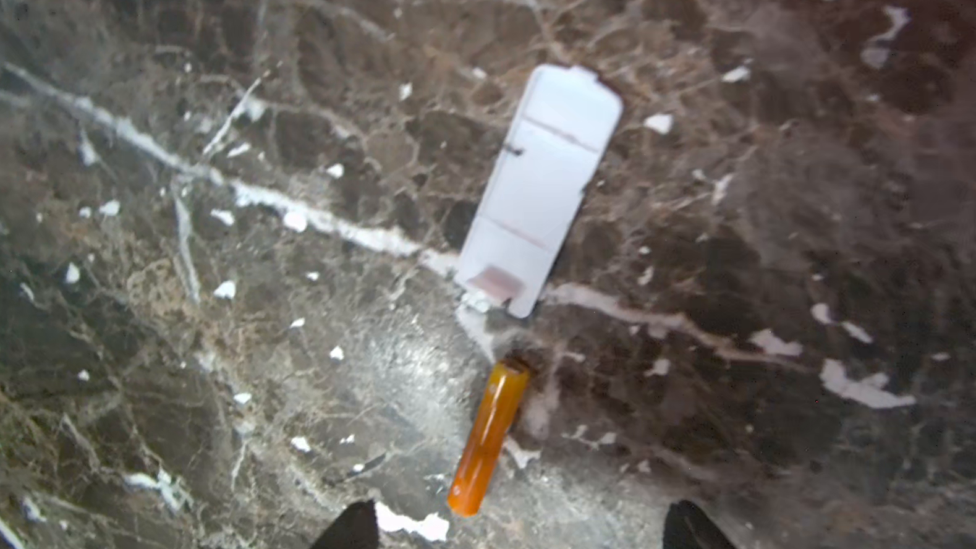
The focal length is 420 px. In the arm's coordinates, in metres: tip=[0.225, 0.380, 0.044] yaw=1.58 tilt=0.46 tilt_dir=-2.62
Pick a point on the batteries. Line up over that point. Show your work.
Batteries: at (489, 438)
Where the gripper would land: (537, 462)
Gap right in the image ~ -0.012 m
Gap up in the image ~ 0.010 m
Image right, in the arm's axes = (cos(yaw), sin(yaw)) = (cos(1.58), sin(1.58)) = (-0.009, 1.000)
Image up, in the arm's axes = (-sin(yaw), cos(yaw)) = (-1.000, -0.009)
Move = gap right * image right + gap up * image up = -0.012 * (-0.009, 1.000) + 0.010 * (-1.000, -0.009) = (-0.010, -0.012) m
New position = tip + move = (0.225, 0.380) + (-0.010, -0.012) = (0.215, 0.368) m
Distance to move = sqrt((-0.010)**2 + (-0.012)**2) = 0.016 m
Lined up already (within 0.02 m)? 0.016 < 0.02, so yes
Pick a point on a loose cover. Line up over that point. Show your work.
Loose cover: at (539, 191)
Where the gripper would land: (537, 462)
Gap right in the image ~ 0.002 m
Gap up in the image ~ 0.073 m
Image right, in the arm's axes = (cos(yaw), sin(yaw)) = (cos(1.58), sin(1.58)) = (-0.009, 1.000)
Image up, in the arm's axes = (-sin(yaw), cos(yaw)) = (-1.000, -0.009)
Move = gap right * image right + gap up * image up = 0.002 * (-0.009, 1.000) + 0.073 * (-1.000, -0.009) = (-0.073, 0.001) m
New position = tip + move = (0.225, 0.380) + (-0.073, 0.001) = (0.152, 0.381) m
Distance to move = sqrt((-0.073)**2 + 0.001**2) = 0.073 m
Lined up already (within 0.02 m)? 0.073 >= 0.02, so no
